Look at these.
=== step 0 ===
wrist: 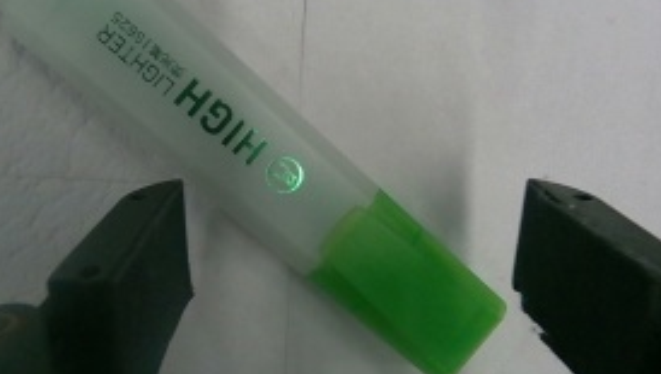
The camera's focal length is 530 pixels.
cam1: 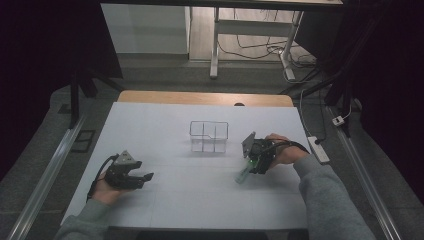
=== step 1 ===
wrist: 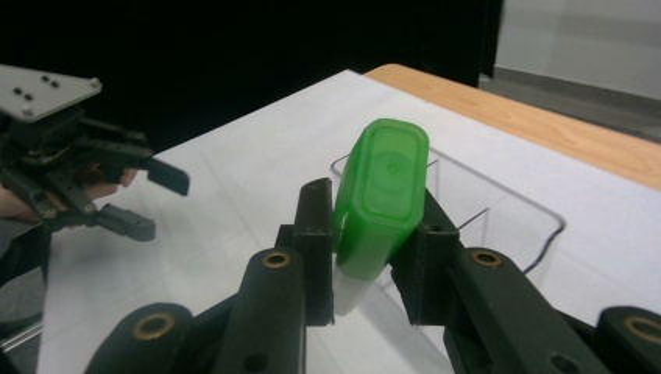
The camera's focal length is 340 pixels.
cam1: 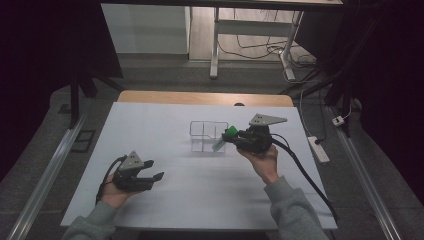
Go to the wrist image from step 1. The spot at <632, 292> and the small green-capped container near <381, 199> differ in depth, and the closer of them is the small green-capped container near <381, 199>.
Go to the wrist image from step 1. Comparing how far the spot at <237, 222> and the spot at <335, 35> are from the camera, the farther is the spot at <335, 35>.
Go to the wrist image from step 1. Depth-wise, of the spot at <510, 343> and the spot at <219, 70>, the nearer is the spot at <510, 343>.
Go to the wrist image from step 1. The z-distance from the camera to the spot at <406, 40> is 1235 millimetres.
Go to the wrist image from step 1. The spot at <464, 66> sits 1496 millimetres from the camera.
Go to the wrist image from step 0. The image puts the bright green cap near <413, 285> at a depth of 110 millimetres.
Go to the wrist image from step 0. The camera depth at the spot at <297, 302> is 120 millimetres.
